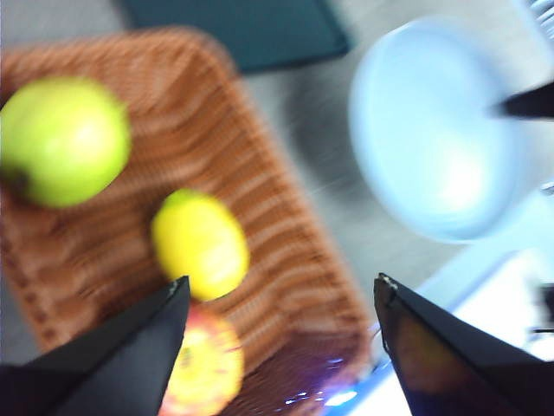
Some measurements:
**Question:** Less than 33 cm from the camera: is that where the spot at pixel 339,221 is? Return a boolean.
**Answer:** false

**Question:** In three-dimensional space, how far apart are the spot at pixel 477,300 and the spot at pixel 208,318?
**Answer:** 36.0 cm

**Question:** Quick check: how far is the spot at pixel 491,328 from the spot at pixel 480,219?
**Answer:** 14.8 cm

**Question:** I need to know: is the spot at pixel 203,120 over 20 cm from the camera? Return a boolean.
**Answer:** true

**Question:** What's nearer the camera in this picture, the spot at pixel 491,328 or the spot at pixel 84,84?
**Answer:** the spot at pixel 84,84

**Question:** How far from the spot at pixel 203,120 is the spot at pixel 339,221?
**Answer:** 17.0 cm

**Question:** Answer this for the image: the spot at pixel 208,318 closer to the camera than the spot at pixel 477,300? Return a boolean.
**Answer:** true

**Question:** camera to the spot at pixel 480,219 distance pls
**Answer:** 40.5 cm

